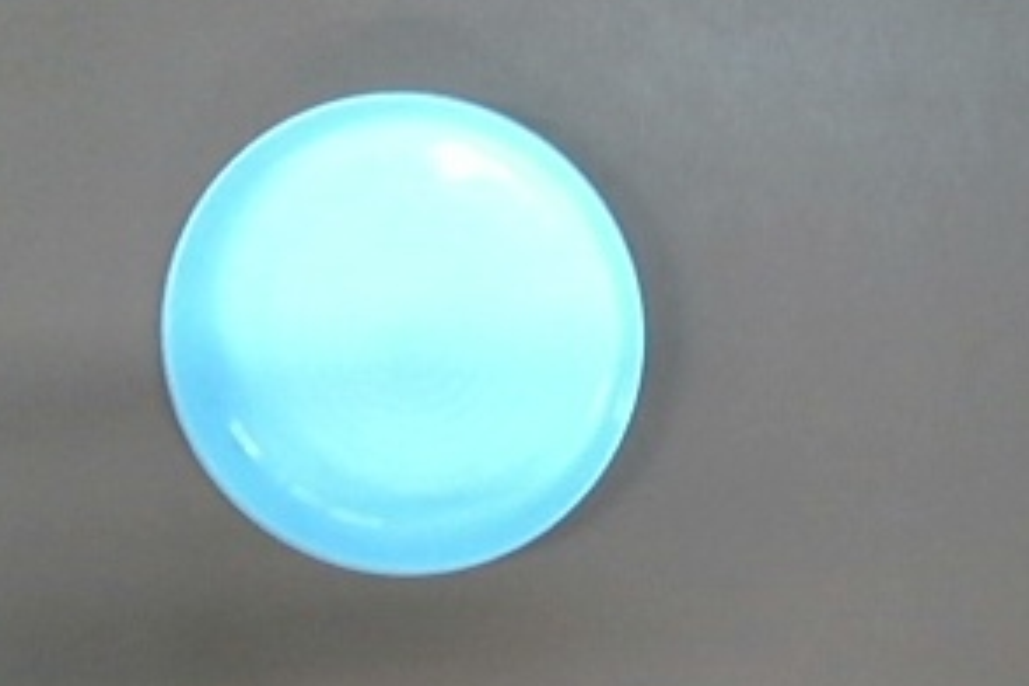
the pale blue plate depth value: 0.532 meters
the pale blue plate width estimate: 0.185 meters
